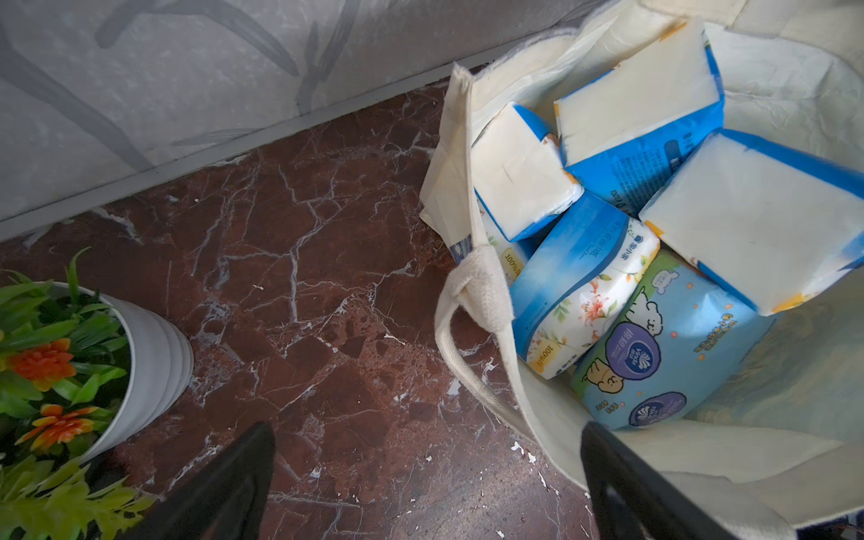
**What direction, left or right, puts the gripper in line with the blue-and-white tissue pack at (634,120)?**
right

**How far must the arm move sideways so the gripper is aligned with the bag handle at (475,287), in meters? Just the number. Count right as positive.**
0.021

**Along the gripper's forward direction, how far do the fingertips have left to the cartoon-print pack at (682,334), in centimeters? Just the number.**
10.3

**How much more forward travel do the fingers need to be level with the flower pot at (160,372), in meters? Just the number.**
0.125

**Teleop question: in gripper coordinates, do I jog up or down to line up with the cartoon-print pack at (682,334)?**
down

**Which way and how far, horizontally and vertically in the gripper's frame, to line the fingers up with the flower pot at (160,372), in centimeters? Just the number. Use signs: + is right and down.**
[-22.3, 9.6]

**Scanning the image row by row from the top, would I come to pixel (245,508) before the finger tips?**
no

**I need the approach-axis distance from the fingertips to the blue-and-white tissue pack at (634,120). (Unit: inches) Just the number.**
6.2

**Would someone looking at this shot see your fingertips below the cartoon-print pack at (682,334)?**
yes

